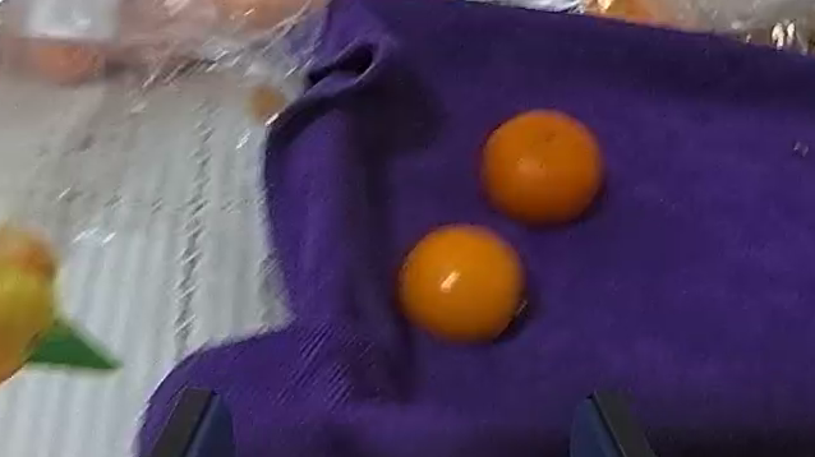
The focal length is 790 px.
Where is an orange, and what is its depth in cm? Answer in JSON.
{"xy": [539, 165], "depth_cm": 25.6}
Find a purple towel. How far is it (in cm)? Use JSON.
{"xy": [751, 275], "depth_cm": 26.7}
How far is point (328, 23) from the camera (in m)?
0.295
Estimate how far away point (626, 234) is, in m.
0.273
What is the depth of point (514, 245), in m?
0.261
